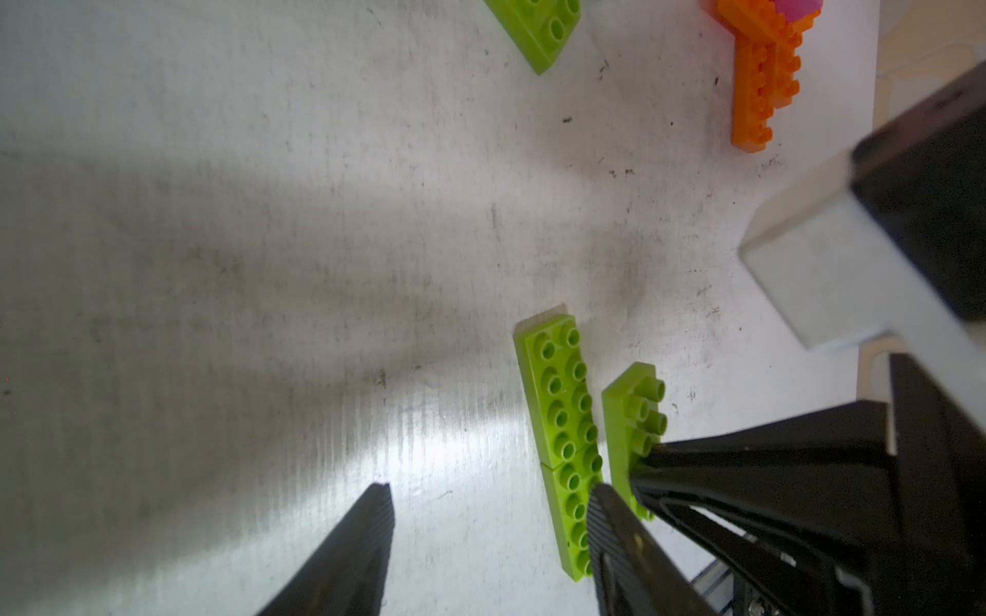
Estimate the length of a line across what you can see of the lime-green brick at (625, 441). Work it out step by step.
Physical size: about 2.3 cm
Edge pixels: (607, 443), (658, 439)
Size in the image = sqrt((658 - 607)^2 + (443 - 439)^2) = 51 px
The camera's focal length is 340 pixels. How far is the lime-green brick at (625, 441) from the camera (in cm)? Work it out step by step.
Depth = focal length * physical size / size in the image = 340 * 2.3 / 51 = 15.3 cm
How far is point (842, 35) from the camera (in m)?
0.36
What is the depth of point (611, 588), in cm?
8.0
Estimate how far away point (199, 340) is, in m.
0.10
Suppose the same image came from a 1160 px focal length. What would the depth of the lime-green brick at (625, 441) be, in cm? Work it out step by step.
Depth = focal length * physical size / size in the image = 1160 * 2.3 / 51 = 52.3 cm
